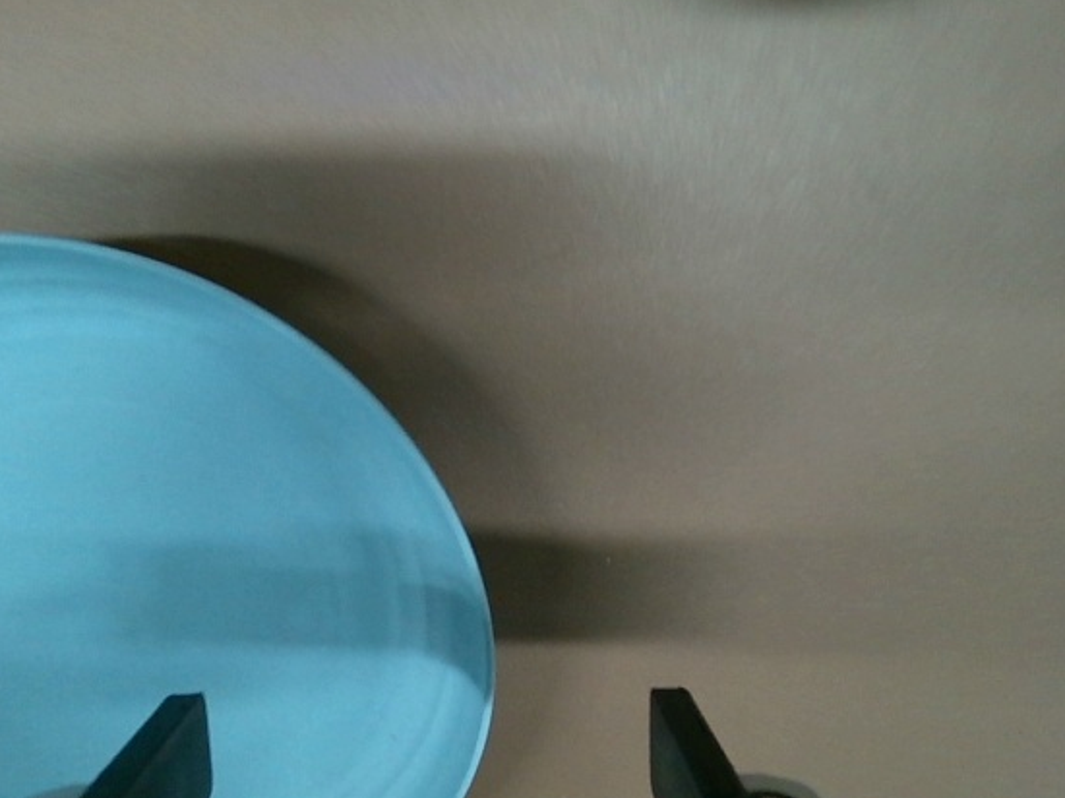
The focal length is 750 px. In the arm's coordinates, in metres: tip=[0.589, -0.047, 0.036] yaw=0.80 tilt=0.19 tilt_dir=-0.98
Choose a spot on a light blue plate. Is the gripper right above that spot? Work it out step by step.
Light blue plate: pixel (148, 541)
Spot straight below the gripper: (441, 632)
Error right in the picture ≈ -0.075 m
Error up in the picture ≈ 0.022 m
Picture right, in the arm's axes = (cos(yaw), sin(yaw)) = (cos(0.80), sin(0.80)) = (0.697, 0.717)
Picture up, in the arm's axes = (-sin(yaw), cos(yaw)) = (-0.717, 0.697)
Move = error right * picture right + error up * picture up = -0.075 * (0.697, 0.717) + 0.022 * (-0.717, 0.697) = (-0.068, -0.038) m
New position = tip + move = (0.589, -0.047) + (-0.068, -0.038) = (0.521, -0.085) m
Length of the move = sqrt((-0.068)^2 + (-0.038)^2) = 0.078 m
Lined up (within 0.02 m)? 0.078 >= 0.02, so no
